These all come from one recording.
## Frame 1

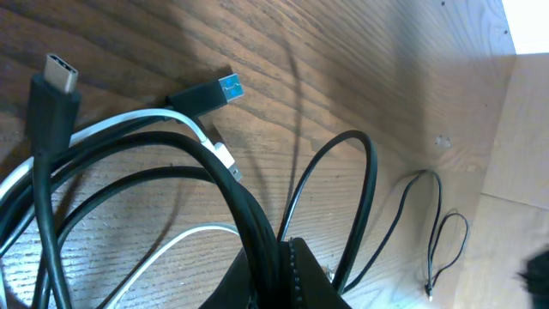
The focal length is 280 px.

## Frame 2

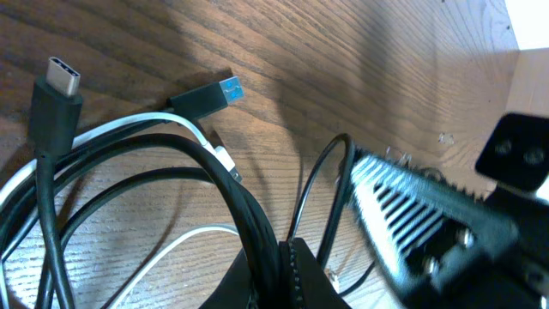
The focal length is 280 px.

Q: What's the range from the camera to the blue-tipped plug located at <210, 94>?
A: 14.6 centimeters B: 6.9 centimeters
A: A
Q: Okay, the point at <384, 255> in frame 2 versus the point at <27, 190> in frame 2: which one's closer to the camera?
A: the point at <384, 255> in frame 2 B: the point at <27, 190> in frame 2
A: B
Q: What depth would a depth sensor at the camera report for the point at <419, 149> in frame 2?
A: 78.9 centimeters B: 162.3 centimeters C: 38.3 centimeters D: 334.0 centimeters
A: C
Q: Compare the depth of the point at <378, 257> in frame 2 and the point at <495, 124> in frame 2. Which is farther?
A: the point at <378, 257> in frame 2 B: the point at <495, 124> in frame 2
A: B
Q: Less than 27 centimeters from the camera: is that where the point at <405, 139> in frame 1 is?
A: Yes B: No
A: B
